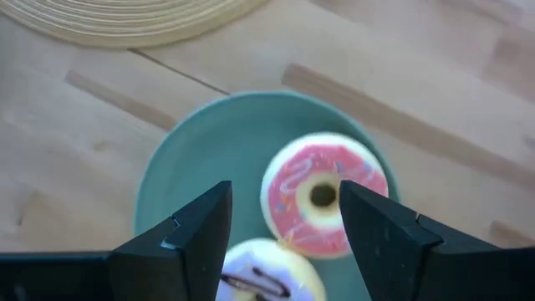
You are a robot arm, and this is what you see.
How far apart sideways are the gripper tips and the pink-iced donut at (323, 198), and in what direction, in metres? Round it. That's 0.03 m right.
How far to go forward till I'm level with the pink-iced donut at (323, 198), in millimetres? 68 mm from the fingertips.
